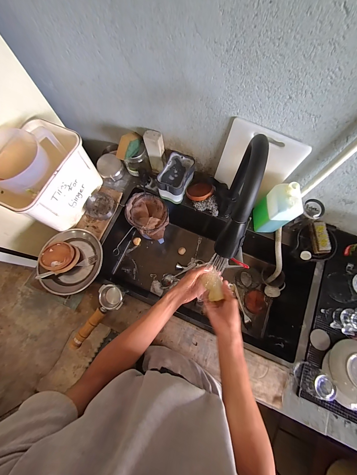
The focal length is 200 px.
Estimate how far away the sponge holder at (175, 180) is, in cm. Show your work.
Opposite edges: (185, 155), (164, 199)
Real size across the line of sight ~ 17.4 cm
Size in pixels = sqrt((185 - 164)**2 + (199 - 155)**2) = 49 px
Depth = focal length * real size / size in pixels = 200 * 17.4 / 49 = 71.0 cm
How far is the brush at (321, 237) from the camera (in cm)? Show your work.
Opposite edges: (316, 221), (322, 254)
Real size across the line of sight ~ 11.0 cm
Size in pixels = sqrt((322 - 316)**2 + (254 - 221)**2) = 34 px
Depth = focal length * real size / size in pixels = 200 * 11.0 / 34 = 64.7 cm
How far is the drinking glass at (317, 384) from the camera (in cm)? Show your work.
Opposite edges: (293, 370), (336, 395)
Real size across the line of sight ~ 13.3 cm
Size in pixels = sqrt((336 - 293)**2 + (395 - 370)**2) = 50 px
Depth = focal length * real size / size in pixels = 200 * 13.3 / 50 = 53.2 cm
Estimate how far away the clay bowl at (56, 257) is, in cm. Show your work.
Opposite edges: (38, 258), (79, 257)
Real size across the line of sight ~ 13.2 cm
Size in pixels = sqrt((79 - 38)**2 + (258 - 257)**2) = 41 px
Depth = focal length * real size / size in pixels = 200 * 13.2 / 41 = 64.4 cm
